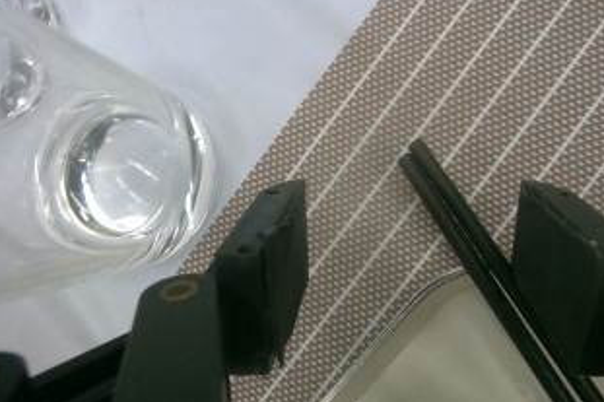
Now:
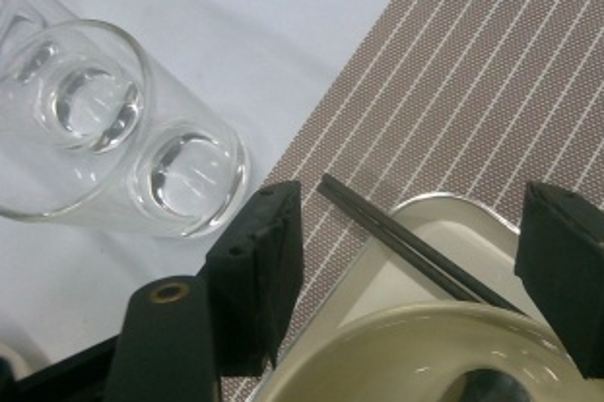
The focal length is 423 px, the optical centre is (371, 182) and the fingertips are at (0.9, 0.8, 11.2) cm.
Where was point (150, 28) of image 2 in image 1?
out of view
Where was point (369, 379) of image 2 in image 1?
out of view
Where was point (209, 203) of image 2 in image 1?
[159, 213]
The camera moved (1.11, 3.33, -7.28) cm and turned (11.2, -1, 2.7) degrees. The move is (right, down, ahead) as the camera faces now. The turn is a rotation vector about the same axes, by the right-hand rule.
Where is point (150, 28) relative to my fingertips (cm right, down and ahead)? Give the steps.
Match in image 1: out of view, so can't triangulate
Estimated depth ≈ 25.2 cm
Right of the camera ≈ -13.3 cm
Down from the camera ≈ -9.3 cm
From the fingertips = (right, down, depth) − fingertips = (-13.3, -9.3, 25.2) − (0.9, 0.8, 11.2) = (-14.2, -10.1, 14.0) cm
Between the fingers? no
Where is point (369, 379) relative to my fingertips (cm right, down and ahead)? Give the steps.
Match in image 1: out of view, so can't triangulate
Estimated depth ≈ 14.9 cm
Right of the camera = (x − centre x) × depth / focal length = (369 − 371) × 14.9 / 423 = -0.1 cm
Down from the camera = (y − centre y) × depth / focal length = (379 − 182) × 14.9 / 423 = 6.9 cm
From the fingertips = (right, down, depth) − fingertips = (-0.1, 6.9, 14.9) − (0.9, 0.8, 11.2) = (-1.0, 6.1, 3.7) cm
Between the fingers? no
